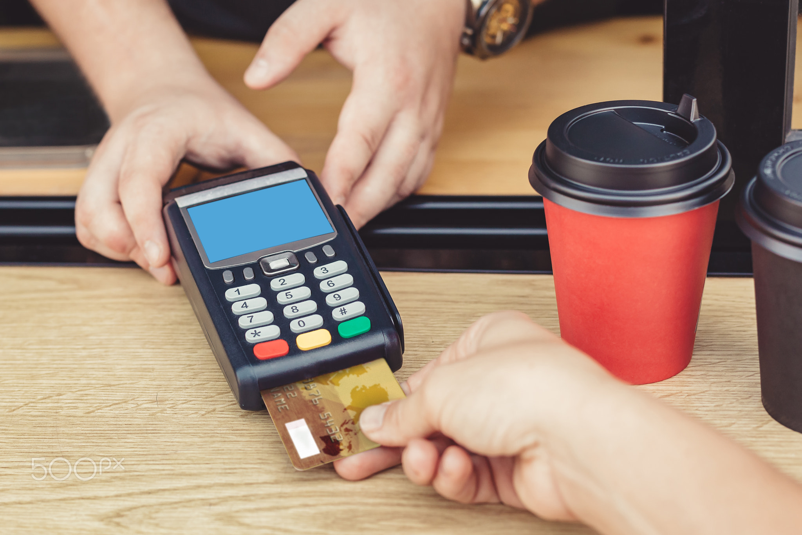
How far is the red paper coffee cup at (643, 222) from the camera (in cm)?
81.1
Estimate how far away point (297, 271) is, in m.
0.859
